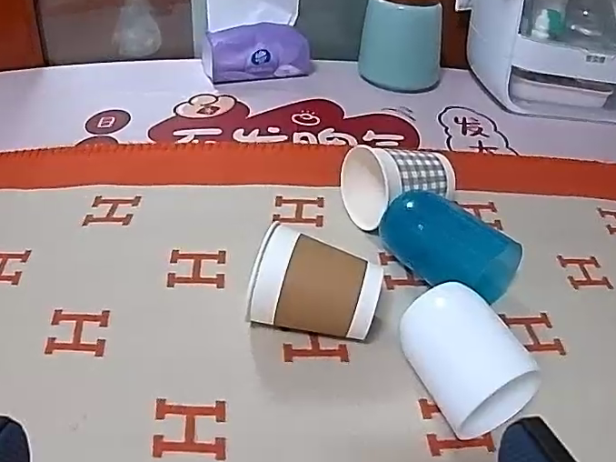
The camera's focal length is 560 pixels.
Any idea how wide the brown-sleeved paper cup seen at (312, 286) is (meters)?
Answer:
0.084
Which one's further back, the brown-sleeved paper cup seen at (312, 286) or the purple tissue box seen at (267, 48)?
Answer:
purple tissue box
What depth does the camera see the white cup seen at (459, 347) at (meters)?
Answer:
0.324
